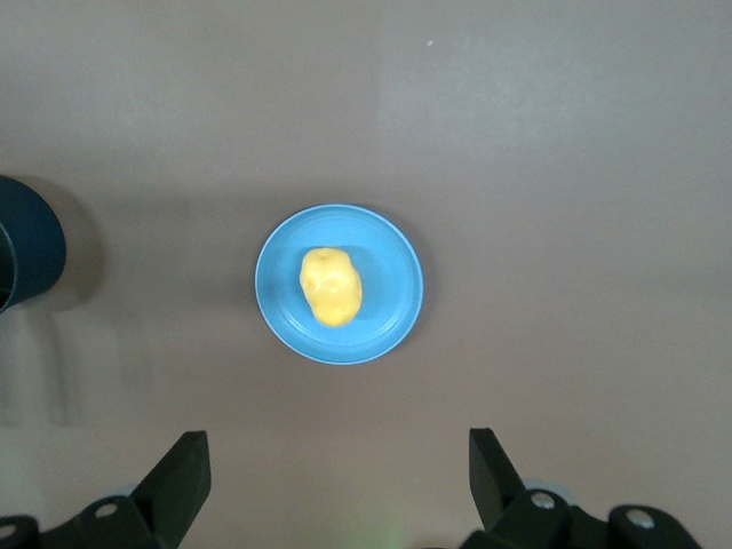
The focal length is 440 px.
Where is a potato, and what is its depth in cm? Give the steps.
Position in the image: (329, 286)
Opposite edges: (319, 249), (344, 324)
Size in pixels = √((344 − 319)² + (324 − 249)²) = 79 px
Actual size ≈ 8.8 cm
Distance from the camera = focal length × actual size ÷ size in pixels = 440 × 8.8 ÷ 79 = 49.0 cm
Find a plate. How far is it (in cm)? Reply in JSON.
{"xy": [395, 315], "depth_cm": 53.5}
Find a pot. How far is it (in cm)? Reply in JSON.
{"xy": [29, 251], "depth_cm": 49.3}
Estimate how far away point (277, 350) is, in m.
0.57
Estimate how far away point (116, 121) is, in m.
0.51
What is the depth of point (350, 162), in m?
0.50
